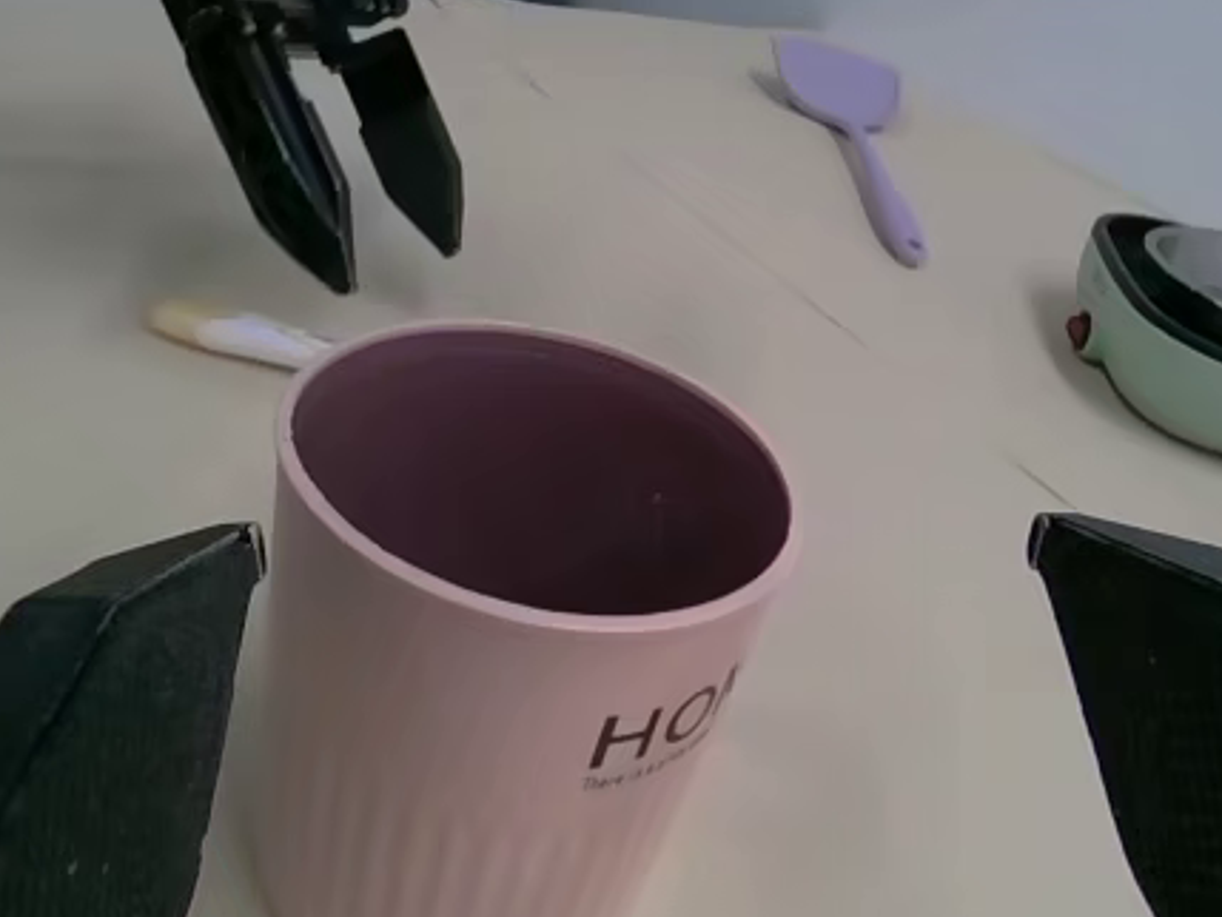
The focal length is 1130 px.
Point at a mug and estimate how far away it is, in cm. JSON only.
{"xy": [522, 667], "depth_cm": 14.8}
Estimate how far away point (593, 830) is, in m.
0.17
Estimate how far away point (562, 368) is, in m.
0.21
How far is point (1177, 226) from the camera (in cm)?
53.3
